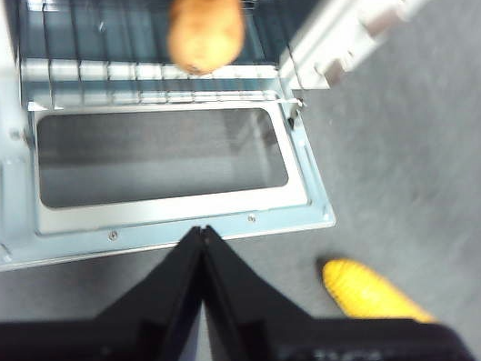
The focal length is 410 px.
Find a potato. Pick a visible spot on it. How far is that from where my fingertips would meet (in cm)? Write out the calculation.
Where the fingertips would meet: at (204, 255), depth ≈ 12.3 cm
Potato: at (207, 22), depth ≈ 31.9 cm
Forward = object depth - fingertip depth = 31.9 - 12.3 = 19.6 cm
Right of the fingertips ≈ 0.4 cm
Down from the fingertips ≈ -13.3 cm
Total distance = √(forward² + right² + down²) = √(19.6² + 0.4² + (-13.3)²) = 23.7 cm
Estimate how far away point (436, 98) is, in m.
0.56
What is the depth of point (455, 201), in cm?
50.1
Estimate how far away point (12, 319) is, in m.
0.33
